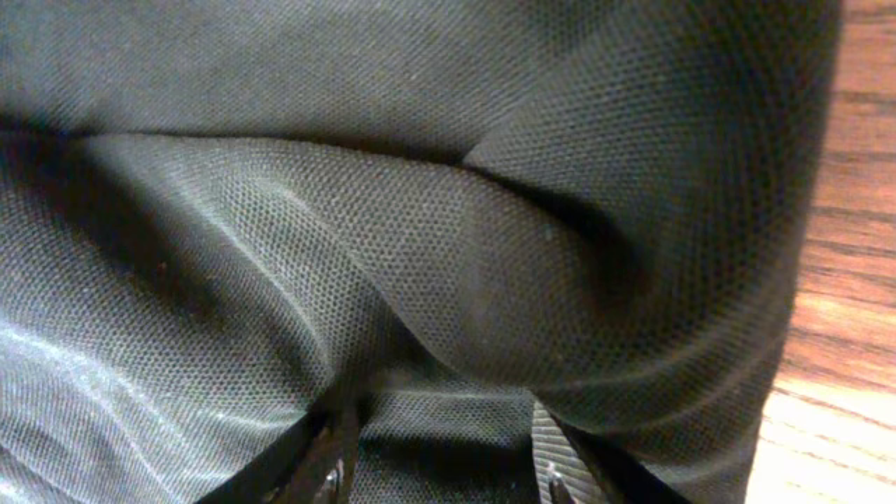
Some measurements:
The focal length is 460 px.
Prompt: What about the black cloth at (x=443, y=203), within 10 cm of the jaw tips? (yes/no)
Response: Yes

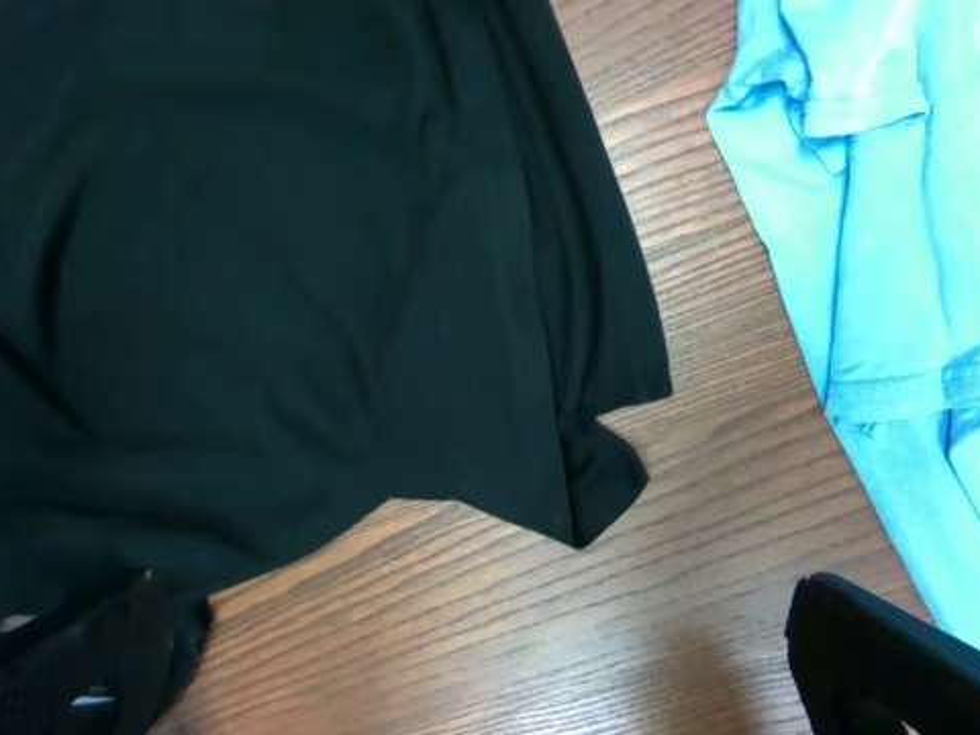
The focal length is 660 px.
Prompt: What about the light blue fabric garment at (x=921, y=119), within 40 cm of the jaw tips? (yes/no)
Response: Yes

